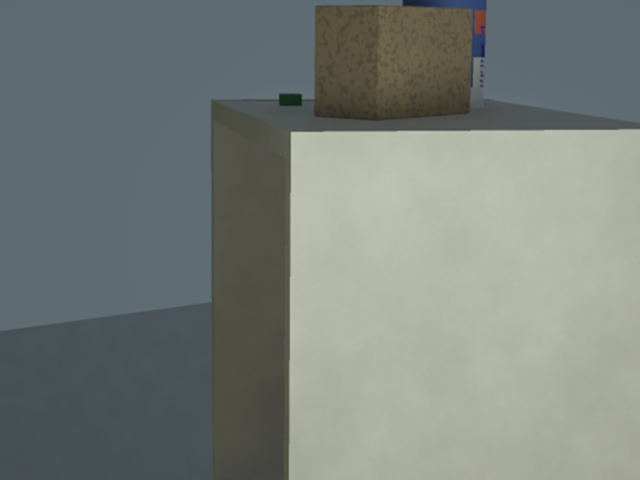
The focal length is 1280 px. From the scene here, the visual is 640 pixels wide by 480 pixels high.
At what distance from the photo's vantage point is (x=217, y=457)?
1.047 meters

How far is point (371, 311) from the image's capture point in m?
0.715

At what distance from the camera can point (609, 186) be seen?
73.4cm

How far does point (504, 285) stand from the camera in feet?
2.394

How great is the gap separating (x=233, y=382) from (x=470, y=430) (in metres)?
0.339

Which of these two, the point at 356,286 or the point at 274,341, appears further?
the point at 274,341

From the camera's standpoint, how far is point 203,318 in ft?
19.408

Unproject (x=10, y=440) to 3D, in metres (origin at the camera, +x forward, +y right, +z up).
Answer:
(4.132, -0.997, -0.646)

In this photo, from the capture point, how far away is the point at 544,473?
0.754 m

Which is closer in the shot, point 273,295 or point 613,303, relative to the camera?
point 613,303

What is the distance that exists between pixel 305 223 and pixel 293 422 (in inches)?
4.42

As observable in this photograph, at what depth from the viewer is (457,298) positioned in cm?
72.5

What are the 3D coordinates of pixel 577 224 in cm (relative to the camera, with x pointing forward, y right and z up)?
(73.3, 14.7, 0.9)

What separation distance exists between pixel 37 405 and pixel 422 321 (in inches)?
156.57

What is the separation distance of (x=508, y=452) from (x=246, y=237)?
34.7 centimetres

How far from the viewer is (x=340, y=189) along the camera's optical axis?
0.701 m

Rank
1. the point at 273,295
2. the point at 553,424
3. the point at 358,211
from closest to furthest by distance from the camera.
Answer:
the point at 358,211, the point at 553,424, the point at 273,295

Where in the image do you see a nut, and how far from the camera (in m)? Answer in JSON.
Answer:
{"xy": [290, 99], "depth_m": 0.939}
